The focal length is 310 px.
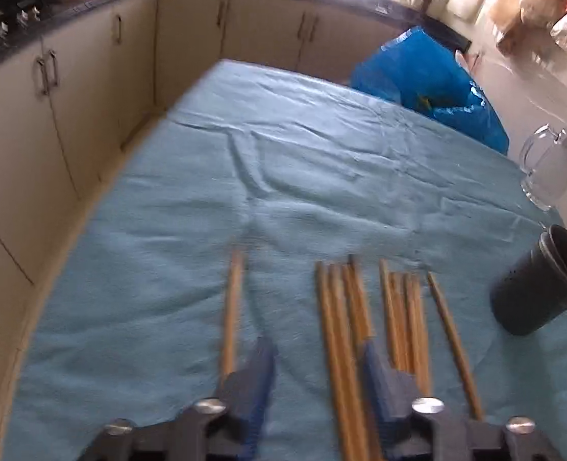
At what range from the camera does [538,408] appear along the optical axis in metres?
0.198

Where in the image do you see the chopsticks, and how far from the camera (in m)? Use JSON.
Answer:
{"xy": [360, 303], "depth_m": 0.247}

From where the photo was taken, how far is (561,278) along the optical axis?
19.0cm

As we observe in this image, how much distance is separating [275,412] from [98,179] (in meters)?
1.345

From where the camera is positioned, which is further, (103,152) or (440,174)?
(103,152)

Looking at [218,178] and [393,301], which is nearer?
[393,301]

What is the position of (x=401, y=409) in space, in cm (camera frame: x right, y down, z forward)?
(3.2, 4.9, 7.2)

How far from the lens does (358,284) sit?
10.26 inches

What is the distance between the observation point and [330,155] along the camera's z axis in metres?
0.393

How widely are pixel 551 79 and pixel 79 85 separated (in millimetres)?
1504

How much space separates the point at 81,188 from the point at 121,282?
112.0 centimetres

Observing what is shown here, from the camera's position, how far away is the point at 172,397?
0.560 ft

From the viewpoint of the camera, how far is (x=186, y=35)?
123.8cm

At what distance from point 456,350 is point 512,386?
8.2 cm

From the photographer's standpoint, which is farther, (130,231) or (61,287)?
(130,231)

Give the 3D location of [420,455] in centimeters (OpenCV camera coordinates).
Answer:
(3.4, 5.7, 5.8)

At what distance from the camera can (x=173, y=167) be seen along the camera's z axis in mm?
316

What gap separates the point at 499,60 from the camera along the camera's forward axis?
0.821 meters
